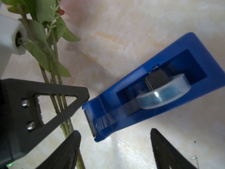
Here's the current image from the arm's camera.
Question: What is the lateral distance, with direction, from the gripper tips to the tape at (163, 93)? (Unit: centimetres) No need to be exact.
Answer: Right: 4 centimeters

Question: Determine the left-right offset of the stems at (59, 78) from the fingertips. (Unit: centimetres) No need to be exact.
Answer: Left: 8 centimeters

Question: What up/down adjustment of the end effector, in its own frame, centers it on the tape at (163, 93)? (Unit: centimetres) No need to be exact.
Answer: Up: 4 centimeters

Question: camera to the tape at (163, 93) distance pls
(Unit: centimetres) No need to be exact.
Answer: 9 centimeters

Question: What advance is still needed to bring the fingertips level with the stems at (59, 78)? (Unit: centimetres) No need to be exact.
Answer: 6 centimeters

